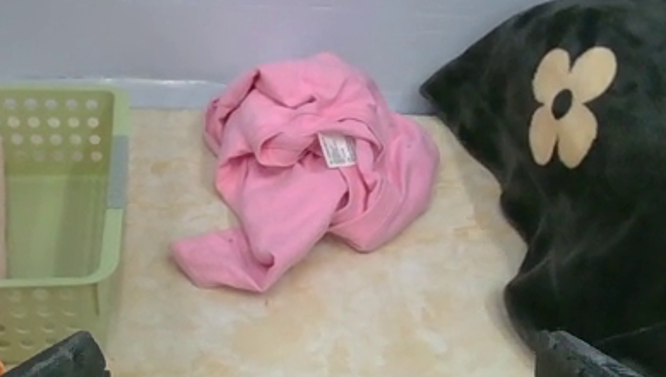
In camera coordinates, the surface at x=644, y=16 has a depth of 58.9 centimetres.
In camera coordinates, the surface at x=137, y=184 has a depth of 61.4 centimetres.
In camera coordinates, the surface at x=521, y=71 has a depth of 65.6 centimetres.
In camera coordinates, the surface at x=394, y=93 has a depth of 78.3 centimetres.
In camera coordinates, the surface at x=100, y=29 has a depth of 69.5 centimetres.
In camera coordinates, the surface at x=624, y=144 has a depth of 53.0 centimetres.
